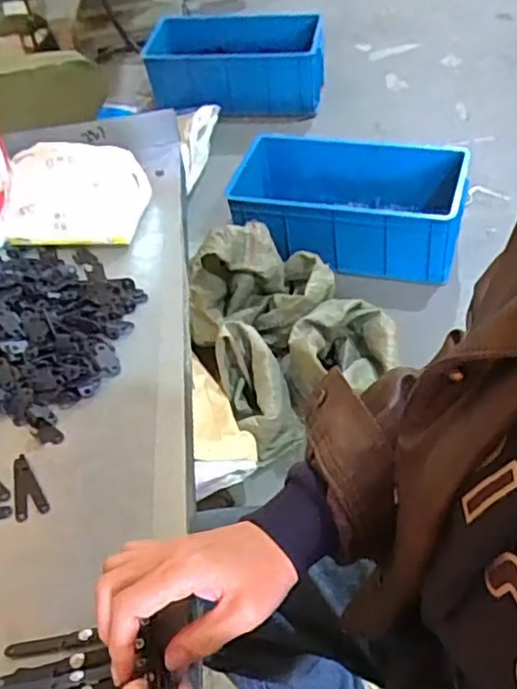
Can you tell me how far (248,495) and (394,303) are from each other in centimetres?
67.2

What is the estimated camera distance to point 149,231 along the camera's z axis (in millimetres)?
656

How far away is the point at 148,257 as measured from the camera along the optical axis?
2.065ft

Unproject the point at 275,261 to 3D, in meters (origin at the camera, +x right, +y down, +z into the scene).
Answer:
(0.044, -0.189, 1.565)

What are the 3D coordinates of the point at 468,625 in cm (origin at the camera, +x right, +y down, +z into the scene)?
(9.1, 12.2, 27.0)

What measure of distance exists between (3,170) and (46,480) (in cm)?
32.4

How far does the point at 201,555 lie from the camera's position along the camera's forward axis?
349 millimetres

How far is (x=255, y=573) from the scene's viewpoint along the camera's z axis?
1.148ft

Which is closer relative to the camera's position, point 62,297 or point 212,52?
point 62,297

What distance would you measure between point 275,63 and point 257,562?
7.297 feet

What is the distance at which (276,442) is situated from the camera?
4.538 ft

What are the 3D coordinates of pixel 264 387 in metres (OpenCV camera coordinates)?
(0.015, 0.092, 1.352)

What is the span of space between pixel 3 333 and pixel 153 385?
0.143 metres

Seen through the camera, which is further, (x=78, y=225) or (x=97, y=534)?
(x=78, y=225)

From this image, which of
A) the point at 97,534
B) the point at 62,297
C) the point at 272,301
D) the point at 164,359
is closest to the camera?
the point at 97,534

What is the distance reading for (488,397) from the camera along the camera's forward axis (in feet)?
0.879

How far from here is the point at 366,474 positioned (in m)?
0.373

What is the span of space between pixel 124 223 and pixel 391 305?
3.883ft

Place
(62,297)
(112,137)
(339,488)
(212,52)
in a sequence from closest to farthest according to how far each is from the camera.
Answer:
(339,488), (62,297), (112,137), (212,52)

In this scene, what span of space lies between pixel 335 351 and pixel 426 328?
0.302 m

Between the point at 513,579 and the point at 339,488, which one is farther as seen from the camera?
the point at 339,488

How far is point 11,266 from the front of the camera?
2.086 ft

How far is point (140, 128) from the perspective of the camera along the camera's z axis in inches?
29.69
